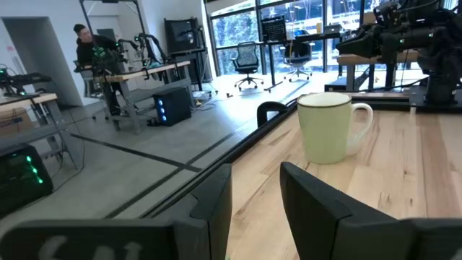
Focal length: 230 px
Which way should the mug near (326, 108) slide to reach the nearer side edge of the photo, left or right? right
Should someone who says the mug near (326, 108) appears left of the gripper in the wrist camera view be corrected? yes
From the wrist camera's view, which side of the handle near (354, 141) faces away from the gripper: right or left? right
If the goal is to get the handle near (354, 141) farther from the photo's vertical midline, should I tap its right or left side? left
